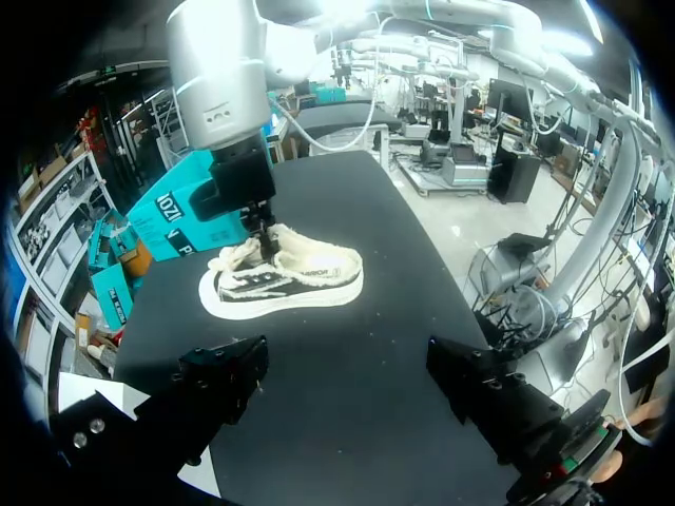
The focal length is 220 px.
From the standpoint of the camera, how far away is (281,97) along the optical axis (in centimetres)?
404.3

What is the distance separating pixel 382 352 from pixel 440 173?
2.11 m

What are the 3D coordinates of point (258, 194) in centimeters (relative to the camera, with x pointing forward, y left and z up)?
(23.0, 10.3, 7.7)

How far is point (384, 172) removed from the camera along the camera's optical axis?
0.60 m

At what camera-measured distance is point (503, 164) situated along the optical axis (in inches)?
60.73

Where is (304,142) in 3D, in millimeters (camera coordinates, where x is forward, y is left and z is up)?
(1212, 279, 738)

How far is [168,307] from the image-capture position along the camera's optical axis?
0.32 meters

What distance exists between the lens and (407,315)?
0.970 feet

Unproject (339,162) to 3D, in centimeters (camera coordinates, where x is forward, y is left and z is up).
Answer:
(66.9, 3.4, 32.2)

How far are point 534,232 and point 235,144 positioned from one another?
2.16 m

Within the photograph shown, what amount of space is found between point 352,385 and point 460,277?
1.06 metres

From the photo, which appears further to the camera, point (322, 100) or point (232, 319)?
point (322, 100)

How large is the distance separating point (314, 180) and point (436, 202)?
1454mm

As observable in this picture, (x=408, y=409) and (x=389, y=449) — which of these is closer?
(x=389, y=449)

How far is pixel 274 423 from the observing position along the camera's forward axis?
204mm

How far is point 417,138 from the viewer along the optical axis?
8.803ft

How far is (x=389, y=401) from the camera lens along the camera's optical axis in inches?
8.64

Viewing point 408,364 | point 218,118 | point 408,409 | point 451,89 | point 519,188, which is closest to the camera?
point 218,118

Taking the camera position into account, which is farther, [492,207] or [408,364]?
[492,207]

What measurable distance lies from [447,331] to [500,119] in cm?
218.5

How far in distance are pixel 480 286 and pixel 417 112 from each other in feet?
10.93

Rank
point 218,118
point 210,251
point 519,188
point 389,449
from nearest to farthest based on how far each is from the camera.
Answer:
1. point 218,118
2. point 389,449
3. point 210,251
4. point 519,188

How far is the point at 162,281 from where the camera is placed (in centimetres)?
36.9
